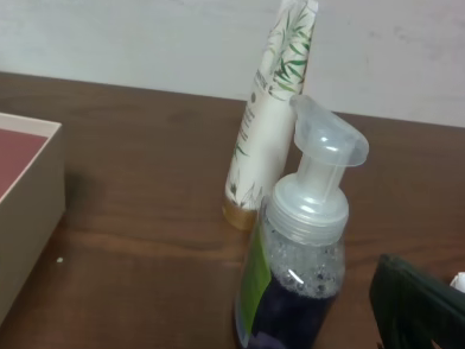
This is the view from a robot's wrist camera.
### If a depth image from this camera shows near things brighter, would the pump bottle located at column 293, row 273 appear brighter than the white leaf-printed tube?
yes

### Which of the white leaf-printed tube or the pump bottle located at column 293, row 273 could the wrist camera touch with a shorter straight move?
the pump bottle

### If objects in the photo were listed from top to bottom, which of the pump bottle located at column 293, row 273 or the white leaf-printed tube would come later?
the pump bottle

